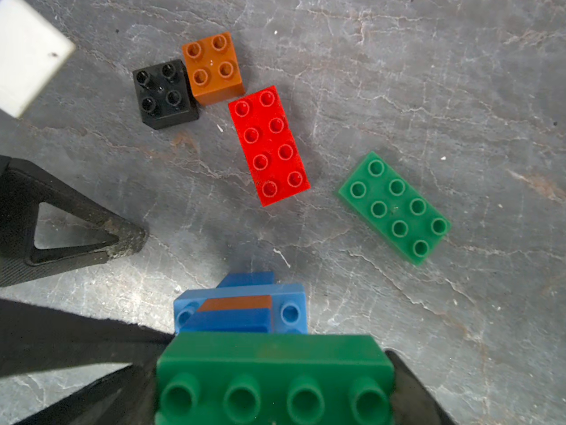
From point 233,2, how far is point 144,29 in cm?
6.4

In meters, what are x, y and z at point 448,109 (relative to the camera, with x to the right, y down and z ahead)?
(0.110, -0.065, 0.201)

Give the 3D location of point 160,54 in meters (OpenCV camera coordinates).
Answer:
(-0.085, -0.102, 0.199)

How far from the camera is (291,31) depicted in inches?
7.85

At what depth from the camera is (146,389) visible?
0.256 ft

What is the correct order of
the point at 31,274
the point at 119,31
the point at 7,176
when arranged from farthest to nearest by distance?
the point at 119,31
the point at 31,274
the point at 7,176

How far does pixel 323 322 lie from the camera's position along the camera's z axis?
0.204 m

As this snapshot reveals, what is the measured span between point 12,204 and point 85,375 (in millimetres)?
117

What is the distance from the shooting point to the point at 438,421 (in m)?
0.070

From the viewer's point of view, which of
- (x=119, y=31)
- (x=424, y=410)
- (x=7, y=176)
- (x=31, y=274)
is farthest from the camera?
(x=119, y=31)

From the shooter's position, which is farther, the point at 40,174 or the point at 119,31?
the point at 119,31

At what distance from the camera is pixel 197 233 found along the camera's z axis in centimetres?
20.2

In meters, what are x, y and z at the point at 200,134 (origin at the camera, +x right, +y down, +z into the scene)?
(-0.056, -0.050, 0.200)

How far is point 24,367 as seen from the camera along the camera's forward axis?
0.080 meters

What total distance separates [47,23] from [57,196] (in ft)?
0.330

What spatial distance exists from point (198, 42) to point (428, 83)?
0.499ft

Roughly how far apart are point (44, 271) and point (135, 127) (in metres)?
0.099

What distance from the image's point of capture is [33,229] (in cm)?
16.6

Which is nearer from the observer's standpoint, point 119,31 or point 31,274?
point 31,274

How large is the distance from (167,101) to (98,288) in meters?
0.125

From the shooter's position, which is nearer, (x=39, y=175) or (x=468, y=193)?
(x=39, y=175)

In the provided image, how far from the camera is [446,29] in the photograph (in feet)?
0.657

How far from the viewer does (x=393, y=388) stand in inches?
3.29
